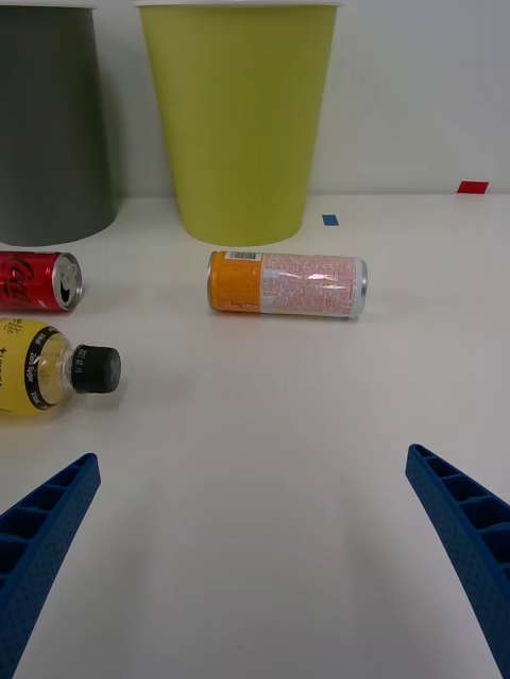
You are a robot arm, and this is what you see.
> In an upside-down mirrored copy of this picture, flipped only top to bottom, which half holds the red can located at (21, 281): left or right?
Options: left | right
left
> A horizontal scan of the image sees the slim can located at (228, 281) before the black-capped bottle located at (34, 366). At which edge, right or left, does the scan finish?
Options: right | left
left
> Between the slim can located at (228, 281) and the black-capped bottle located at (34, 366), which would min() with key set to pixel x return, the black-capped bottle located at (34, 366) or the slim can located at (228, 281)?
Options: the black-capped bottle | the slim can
the black-capped bottle
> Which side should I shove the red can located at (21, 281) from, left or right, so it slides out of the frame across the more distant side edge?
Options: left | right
left
